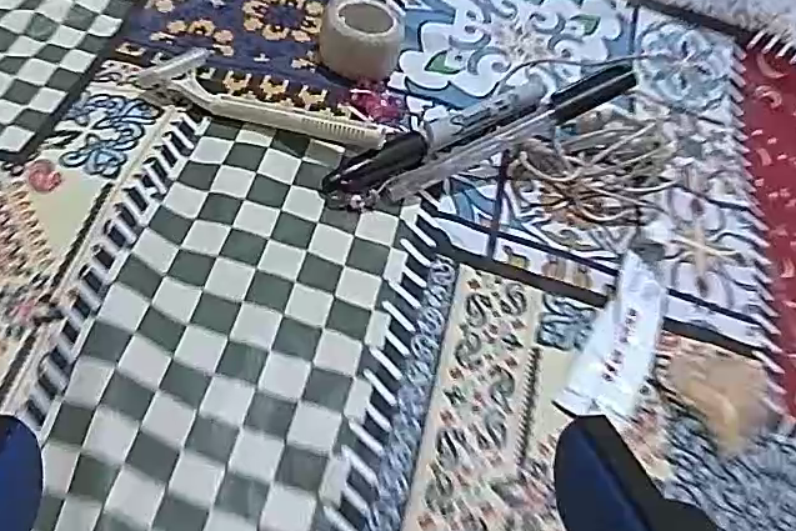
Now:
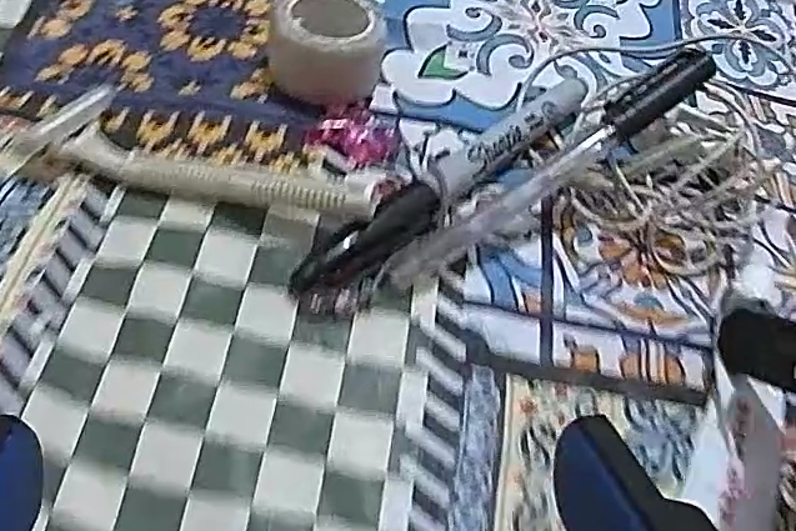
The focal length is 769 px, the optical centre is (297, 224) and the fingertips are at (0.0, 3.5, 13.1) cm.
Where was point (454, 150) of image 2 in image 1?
[442, 118]
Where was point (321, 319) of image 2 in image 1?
[340, 209]
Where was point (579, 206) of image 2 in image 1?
[528, 166]
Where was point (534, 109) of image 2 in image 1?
[503, 98]
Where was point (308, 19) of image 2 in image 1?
[349, 19]
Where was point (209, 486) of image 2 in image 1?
[256, 300]
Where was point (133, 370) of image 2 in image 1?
[211, 226]
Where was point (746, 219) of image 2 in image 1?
[655, 193]
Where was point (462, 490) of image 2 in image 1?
[423, 326]
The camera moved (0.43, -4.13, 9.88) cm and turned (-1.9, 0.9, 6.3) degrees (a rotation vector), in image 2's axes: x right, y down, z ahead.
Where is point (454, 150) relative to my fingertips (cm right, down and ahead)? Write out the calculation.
In image 1: (442, 118)
Lens distortion: small
With the camera's turn undone = (442, 118) rotated by (1.9, -0.9, -6.3) degrees = (416, 78)
Shift in y = 78 - 150 = -72 px
Pixels from centre = 78 - 224 = -146 px
Depth = (focal length × move down - pixels from centre × move ahead) / shift = (769 × (-4.13) - (-146) × 9.88) / (-72) = (-3175.97 - (-1442.48)) / (-72) = -1733.49 / (-72) = 24.1 cm
Right of the camera = (x - centre x) × depth / focal length = (454 - 297) × 24.1 / 769 = 4.9 cm
Down from the camera = (y - centre y) × depth / focal length = (150 - 224) × 24.1 / 769 = -2.3 cm
Offset = (right, down, depth) - fingertips = (4.9, -2.3, 24.1) - (0.0, 3.5, 13.1) = (4.9, -5.8, 11.0) cm
If I closed now, would that point be between the fingertips? no
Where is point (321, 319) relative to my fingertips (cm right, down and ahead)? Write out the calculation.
In image 1: (340, 209)
Lens distortion: small
With the camera's turn undone = (340, 209) rotated by (1.9, -0.9, -6.3) degrees = (325, 180)
Shift in y = 180 - 319 = -139 px
Pixels from centre = 180 - 224 = -44 px
Depth = (focal length × move down - pixels from centre × move ahead) / shift = (769 × (-4.13) - (-44) × 9.88) / (-139) = (-3175.97 - (-434.72)) / (-139) = -2741.25 / (-139) = 19.7 cm
Right of the camera = (x - centre x) × depth / focal length = (321 - 297) × 19.7 / 769 = 0.6 cm
Down from the camera = (y - centre y) × depth / focal length = (319 - 224) × 19.7 / 769 = 2.4 cm
Offset = (right, down, depth) - fingertips = (0.6, 2.4, 19.7) - (0.0, 3.5, 13.1) = (0.6, -1.1, 6.6) cm
If I closed now, would that point be between the fingertips? no
